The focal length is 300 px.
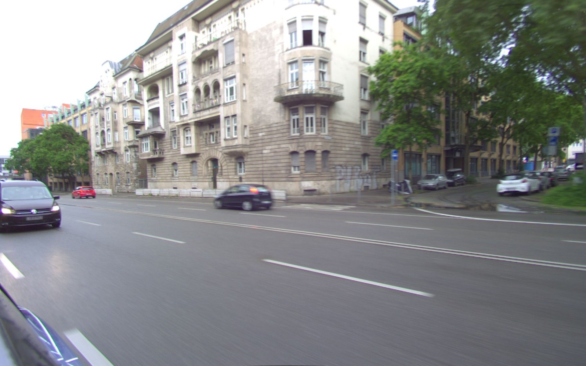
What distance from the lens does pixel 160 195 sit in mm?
34150

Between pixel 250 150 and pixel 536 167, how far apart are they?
6999cm

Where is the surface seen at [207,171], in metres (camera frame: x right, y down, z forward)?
(-8.86, -1.07, 33.45)

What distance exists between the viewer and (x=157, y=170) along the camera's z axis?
40.0 m

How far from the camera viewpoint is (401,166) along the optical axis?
33.1 m

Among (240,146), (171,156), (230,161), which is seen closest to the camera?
(240,146)

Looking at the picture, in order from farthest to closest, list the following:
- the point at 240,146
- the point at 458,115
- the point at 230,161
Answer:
1. the point at 458,115
2. the point at 230,161
3. the point at 240,146

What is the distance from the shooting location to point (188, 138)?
33952 mm

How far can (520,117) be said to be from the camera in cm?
4910

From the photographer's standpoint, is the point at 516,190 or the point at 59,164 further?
the point at 59,164

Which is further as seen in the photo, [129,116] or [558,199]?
[129,116]

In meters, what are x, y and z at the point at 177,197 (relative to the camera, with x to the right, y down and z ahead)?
(-11.48, 1.60, 31.57)

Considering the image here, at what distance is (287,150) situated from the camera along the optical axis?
982 inches

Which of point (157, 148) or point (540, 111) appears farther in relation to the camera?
point (540, 111)

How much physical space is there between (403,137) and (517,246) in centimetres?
1864

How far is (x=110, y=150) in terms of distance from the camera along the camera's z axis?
47820mm

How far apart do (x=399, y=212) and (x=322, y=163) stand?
445 inches

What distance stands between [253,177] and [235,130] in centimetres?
462

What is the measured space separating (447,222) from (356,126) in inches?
703

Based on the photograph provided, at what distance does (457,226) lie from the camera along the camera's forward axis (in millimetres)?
9566

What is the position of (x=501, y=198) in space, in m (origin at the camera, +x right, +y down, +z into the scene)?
(13.53, 1.04, 19.37)

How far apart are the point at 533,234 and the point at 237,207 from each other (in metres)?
12.4

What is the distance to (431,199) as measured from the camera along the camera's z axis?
66.5 ft
